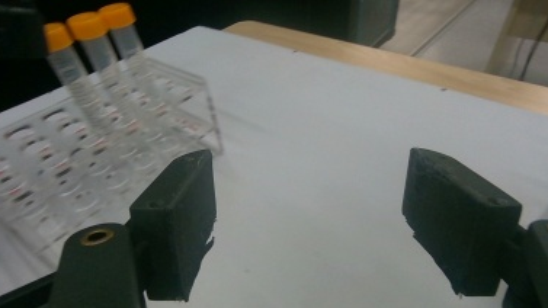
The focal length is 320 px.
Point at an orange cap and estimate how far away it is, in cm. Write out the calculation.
Location: (85, 23)
Endpoints: (71, 31), (101, 21)
Size in pixels = sqrt((101 - 71)^2 + (31 - 21)^2) = 32 px
Real size ≈ 2.0 cm
Distance from the camera = focal length * real size / size in pixels = 320 * 2.0 / 32 = 20.0 cm
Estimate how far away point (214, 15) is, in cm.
121.1
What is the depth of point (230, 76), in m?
0.393
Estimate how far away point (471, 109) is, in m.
0.312
